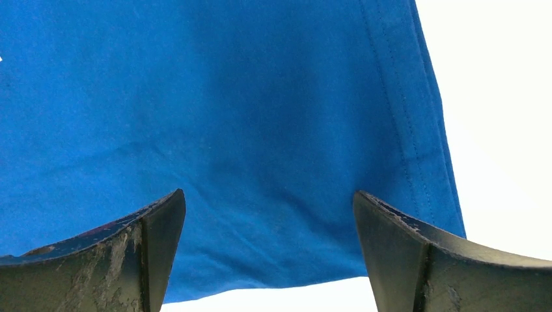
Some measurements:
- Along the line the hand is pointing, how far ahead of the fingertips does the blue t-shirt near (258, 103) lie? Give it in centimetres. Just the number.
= 3.6
